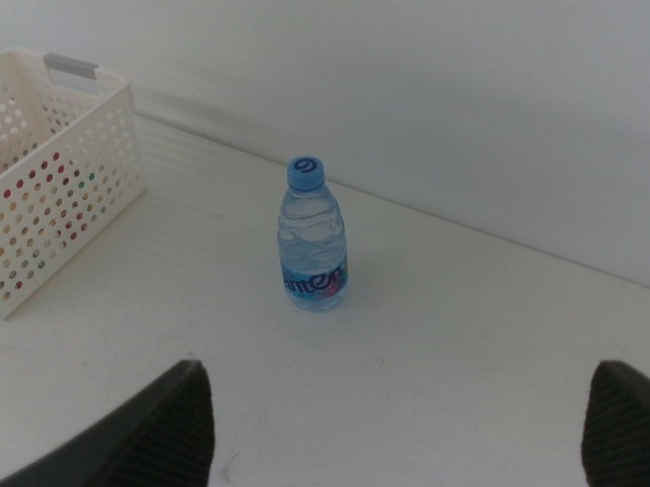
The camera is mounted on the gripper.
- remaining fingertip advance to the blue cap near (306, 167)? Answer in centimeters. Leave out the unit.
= 42.0
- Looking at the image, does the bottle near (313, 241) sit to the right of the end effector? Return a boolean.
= false
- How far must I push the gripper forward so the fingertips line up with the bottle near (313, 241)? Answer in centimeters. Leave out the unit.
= 42.1
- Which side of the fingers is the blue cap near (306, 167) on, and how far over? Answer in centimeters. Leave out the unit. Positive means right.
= -5.8
